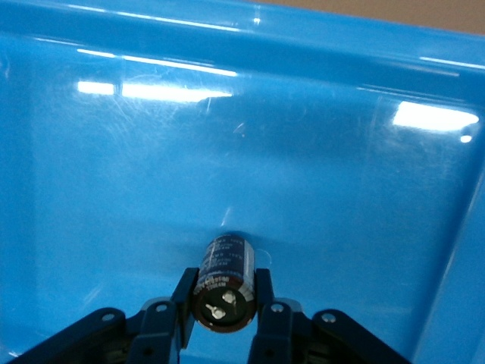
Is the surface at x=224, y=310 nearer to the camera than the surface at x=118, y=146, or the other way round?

surface at x=224, y=310

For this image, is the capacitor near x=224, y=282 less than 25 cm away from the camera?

Yes

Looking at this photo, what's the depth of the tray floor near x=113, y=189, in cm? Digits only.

17.4

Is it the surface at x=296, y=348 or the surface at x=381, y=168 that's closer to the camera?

surface at x=296, y=348

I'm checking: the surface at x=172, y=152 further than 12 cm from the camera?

Yes

